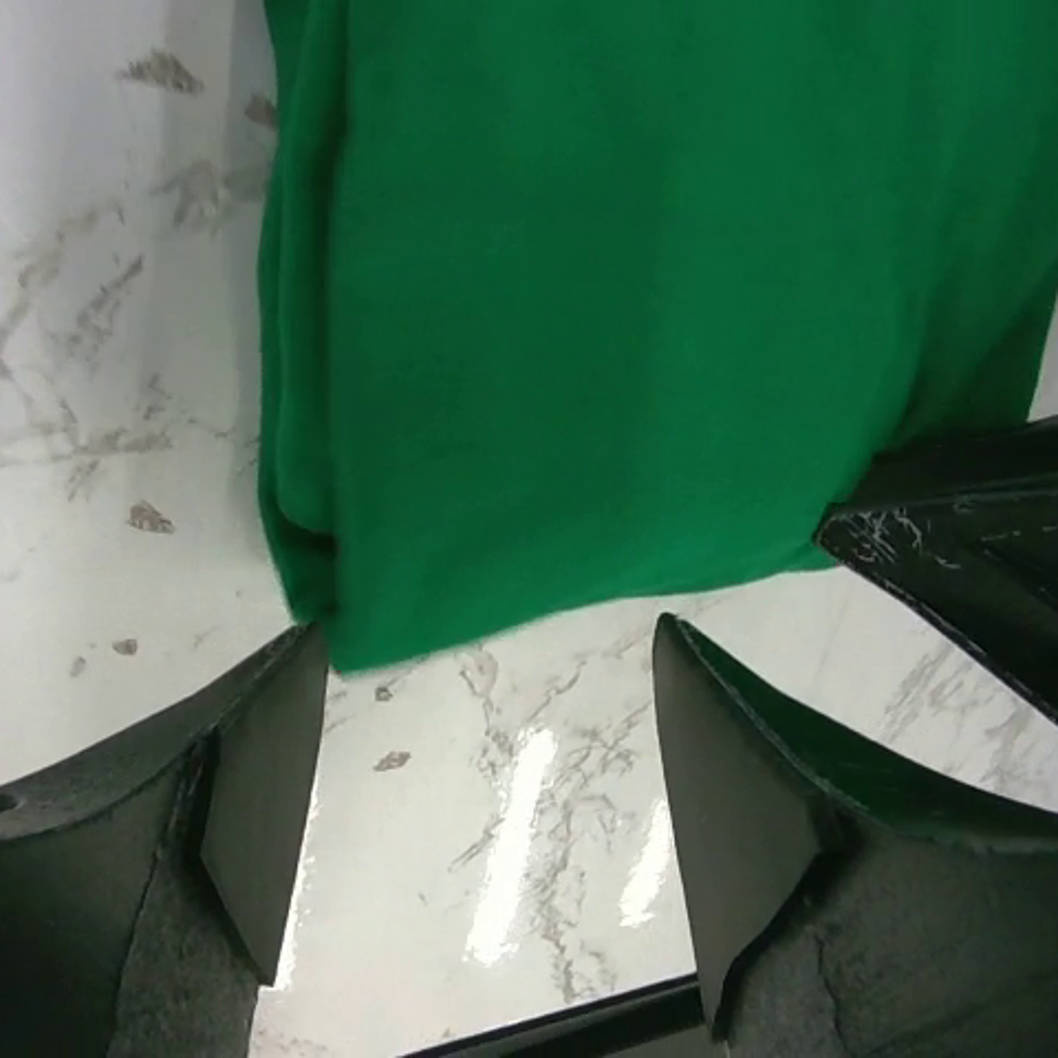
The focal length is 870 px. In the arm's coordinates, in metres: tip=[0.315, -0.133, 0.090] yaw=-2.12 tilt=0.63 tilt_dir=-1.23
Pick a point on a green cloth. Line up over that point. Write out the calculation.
Green cloth: pixel (618, 276)
Spot straight below the gripper: (410, 554)
Gap right in the image ≈ 0.048 m
Gap up in the image ≈ 0.054 m
Image right, in the arm's axes = (cos(yaw), sin(yaw)) = (cos(-2.12), sin(-2.12)) = (-0.522, -0.853)
Image up, in the arm's axes = (-sin(yaw), cos(yaw)) = (0.853, -0.522)
Move = gap right * image right + gap up * image up = 0.048 * (-0.522, -0.853) + 0.054 * (0.853, -0.522) = (0.021, -0.069) m
Target = tip + move = (0.315, -0.133) + (0.021, -0.069) = (0.336, -0.202) m
Distance to move = sqrt(0.021^2 + (-0.069)^2) = 0.072 m
Already lined up (within 0.02 m)? 0.072 >= 0.02, so no
